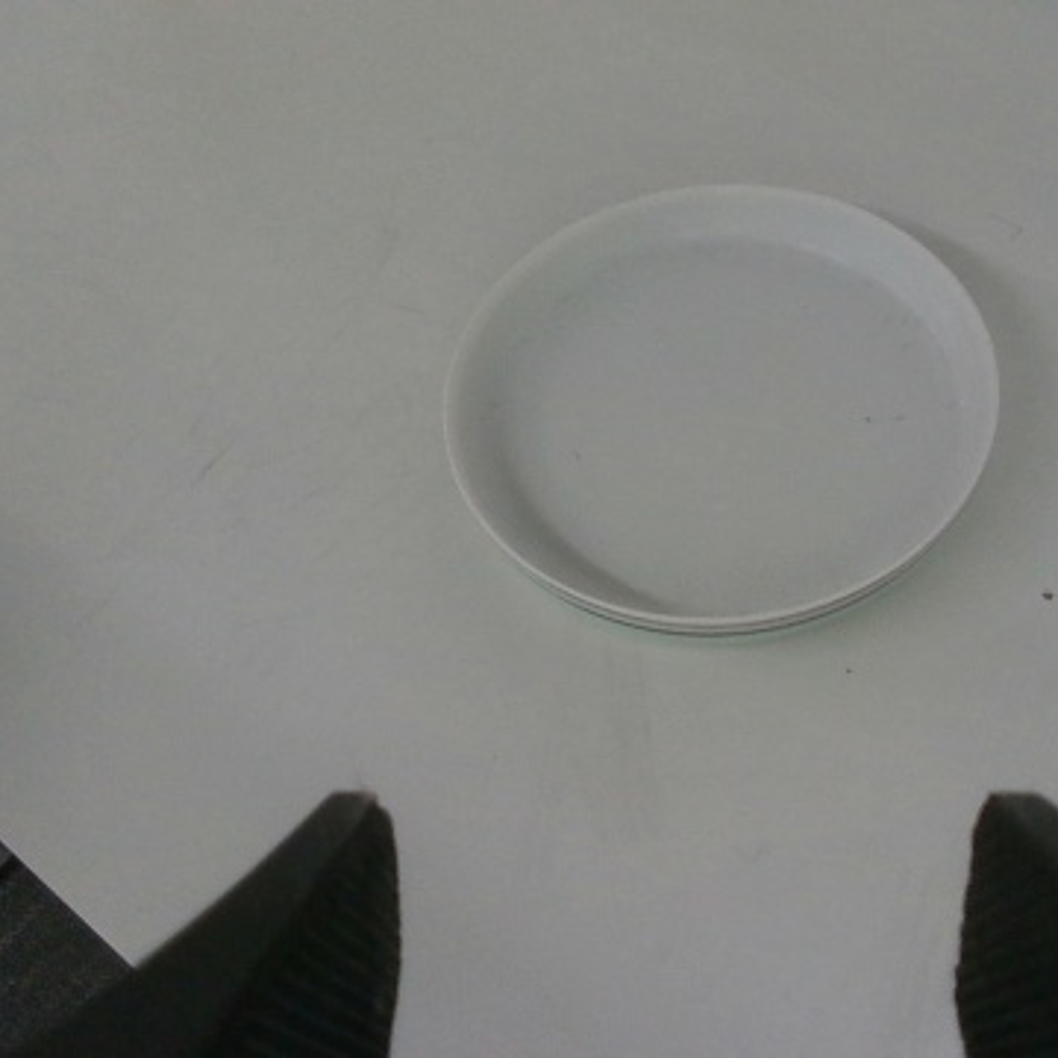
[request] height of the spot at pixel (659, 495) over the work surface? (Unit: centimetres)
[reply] 0.0 cm.
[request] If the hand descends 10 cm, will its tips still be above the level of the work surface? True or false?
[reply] True.
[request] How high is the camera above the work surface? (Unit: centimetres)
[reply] 39.5 cm.
